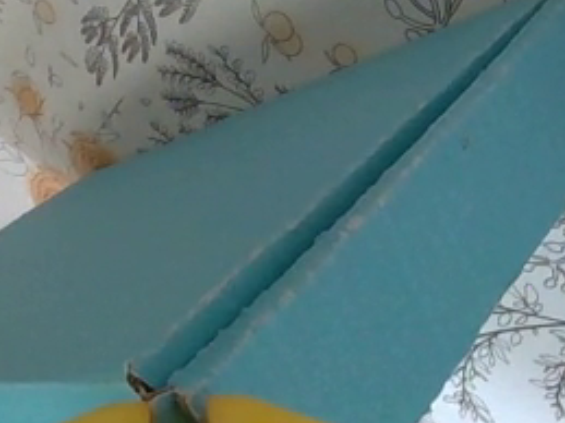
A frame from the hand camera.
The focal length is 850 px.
Please tell me the depth of the spot at pixel x=443, y=210 as seen from the camera. Roughly 13.6 centimetres.
Please tell me the depth of the paper box at x=123, y=291 as seen from the camera. Roughly 12.9 centimetres.
Please tell me the depth of the spot at pixel x=99, y=20 as seen from the camera. Roughly 26.8 centimetres.
Please tell me the depth of the spot at pixel x=319, y=319 as seen from the camera. Roughly 11.3 centimetres.
Please tell me the depth of the spot at pixel x=371, y=140 as seen from the camera. Roughly 14.0 centimetres.
Please tell me the depth of the spot at pixel x=437, y=347 as seen from the camera. Roughly 13.3 centimetres.
The spot at pixel x=256, y=197: how much farther than the spot at pixel x=313, y=356? Roughly 3.1 centimetres.
